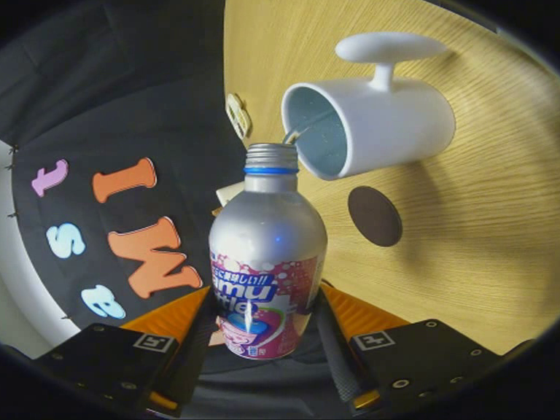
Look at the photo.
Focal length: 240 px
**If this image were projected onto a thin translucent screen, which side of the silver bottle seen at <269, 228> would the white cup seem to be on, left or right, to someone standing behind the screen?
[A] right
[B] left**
B

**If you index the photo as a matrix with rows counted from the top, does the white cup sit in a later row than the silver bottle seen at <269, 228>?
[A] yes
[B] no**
B

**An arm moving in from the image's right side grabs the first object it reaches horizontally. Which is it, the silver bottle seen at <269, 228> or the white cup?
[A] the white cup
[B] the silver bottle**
A

